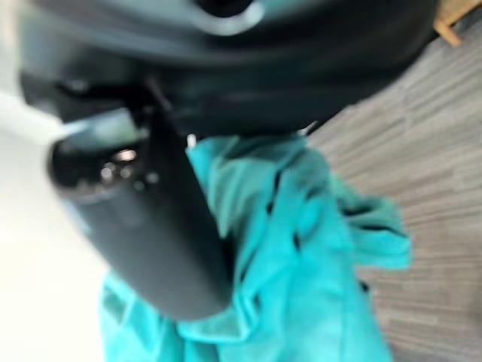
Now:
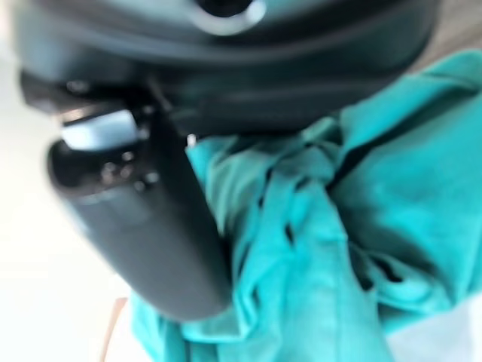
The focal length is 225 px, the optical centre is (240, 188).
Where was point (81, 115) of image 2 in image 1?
moved
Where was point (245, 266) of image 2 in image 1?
moved
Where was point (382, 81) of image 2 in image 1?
on the gripper
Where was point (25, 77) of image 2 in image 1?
on the gripper
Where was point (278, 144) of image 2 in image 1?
moved
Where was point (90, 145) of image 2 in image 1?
moved
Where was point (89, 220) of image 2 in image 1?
on the gripper
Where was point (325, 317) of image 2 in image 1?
moved
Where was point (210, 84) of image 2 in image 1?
on the gripper
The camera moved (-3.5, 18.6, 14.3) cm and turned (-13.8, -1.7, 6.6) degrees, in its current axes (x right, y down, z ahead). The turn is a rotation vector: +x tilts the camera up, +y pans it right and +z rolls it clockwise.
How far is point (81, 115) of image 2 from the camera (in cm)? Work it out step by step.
Match in image 1: it moved, so can't triangulate
Estimated depth ≈ 5.7 cm
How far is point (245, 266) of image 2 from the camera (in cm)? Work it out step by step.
Match in image 1: it moved, so can't triangulate
Estimated depth ≈ 8.2 cm
